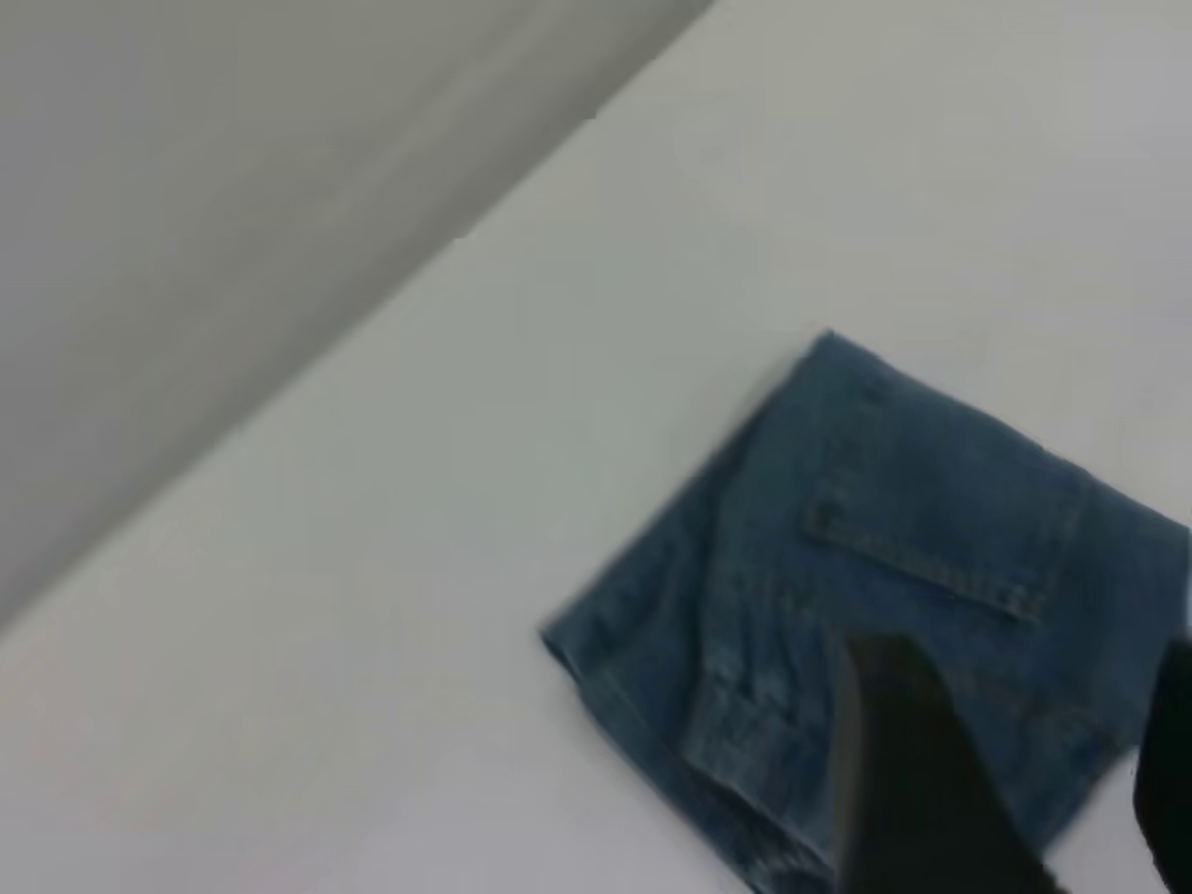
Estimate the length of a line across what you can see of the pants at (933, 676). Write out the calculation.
Real size ≈ 25.0 cm
Edge pixels: (708, 462), (1077, 813)
Size in pixels = √((1077 − 708)² + (813 − 462)²) = 509 px
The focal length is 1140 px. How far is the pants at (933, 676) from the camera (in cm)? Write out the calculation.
Depth = focal length × real size ÷ size in pixels = 1140 × 25.0 ÷ 509 = 56.0 cm
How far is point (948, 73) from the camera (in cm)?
78.9
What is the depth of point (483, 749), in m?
0.58
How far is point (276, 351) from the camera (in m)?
0.77
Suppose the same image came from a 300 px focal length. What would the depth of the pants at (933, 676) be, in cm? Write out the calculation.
Depth = focal length × real size ÷ size in pixels = 300 × 25.0 ÷ 509 = 14.7 cm
